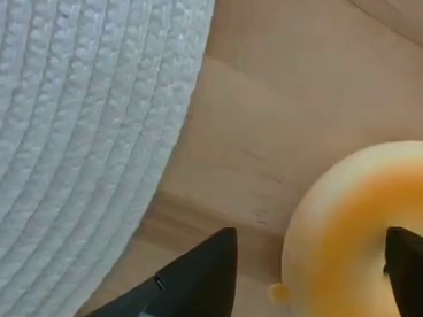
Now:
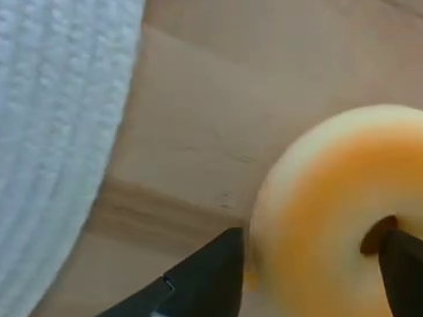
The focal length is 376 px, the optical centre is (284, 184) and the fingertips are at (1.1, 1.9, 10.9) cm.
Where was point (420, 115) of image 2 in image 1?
out of view
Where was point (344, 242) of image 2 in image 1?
[367, 260]
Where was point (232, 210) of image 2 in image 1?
[268, 227]
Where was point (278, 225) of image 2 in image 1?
[309, 243]
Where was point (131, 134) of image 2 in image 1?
[184, 155]
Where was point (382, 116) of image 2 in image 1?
[410, 152]
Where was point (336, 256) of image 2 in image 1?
[359, 272]
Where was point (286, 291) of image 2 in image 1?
[316, 304]
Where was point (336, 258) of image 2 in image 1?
[359, 274]
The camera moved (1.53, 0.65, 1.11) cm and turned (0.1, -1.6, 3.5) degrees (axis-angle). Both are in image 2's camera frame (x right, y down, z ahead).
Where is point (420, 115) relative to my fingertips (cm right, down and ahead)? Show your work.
In image 1: out of view, so can't triangulate
Depth ≈ 11.5 cm
Right of the camera = (x − centre x) × depth / focal length = (420 − 284) × 11.5 / 376 = 4.2 cm
Down from the camera = (y − centre y) × depth / focal length = (115 − 184) × 11.5 / 376 = -2.1 cm
Offset = (right, down, depth) − fingertips = (4.2, -2.1, 11.5) − (1.1, 1.9, 10.9) = (3.1, -4.0, 0.6) cm
Between the fingers? no
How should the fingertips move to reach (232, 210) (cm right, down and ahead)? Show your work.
In image 1: (268, 227)
Lens distortion: small
Without the rotation = (268, 227) rotated by (-0.1, 1.6, -3.5) degrees = (281, 228)
Parallax in x = 281 − 232 = 49 px
Pixels from centre = 281 − 284 = -3 px
Depth = (focal length × move right − pixels from centre × move ahead) / parallax = (376 × 1.53 − (-3) × 1.11) / 49 = (575.28 − (-3.33)) / 49 = 578.61 / 49 = 11.8 cm
Right of the camera = (x − centre x) × depth / focal length = (232 − 284) × 11.8 / 376 = -1.6 cm
Down from the camera = (y − centre y) × depth / focal length = (210 − 184) × 11.8 / 376 = 0.8 cm
Offset = (right, down, depth) − fingertips = (-1.6, 0.8, 11.8) − (1.1, 1.9, 10.9) = (-2.7, -1.1, 0.9) cm
Between the fingers? maybe
